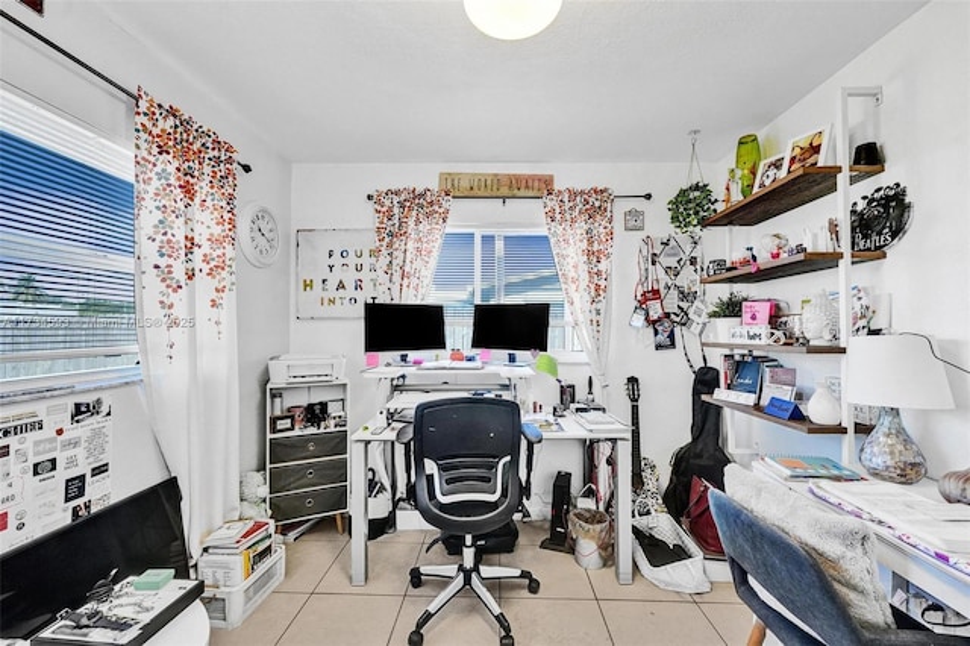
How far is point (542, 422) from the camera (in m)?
2.410
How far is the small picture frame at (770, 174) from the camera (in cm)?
211.3
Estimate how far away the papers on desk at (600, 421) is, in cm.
240.6
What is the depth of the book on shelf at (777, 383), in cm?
213.3
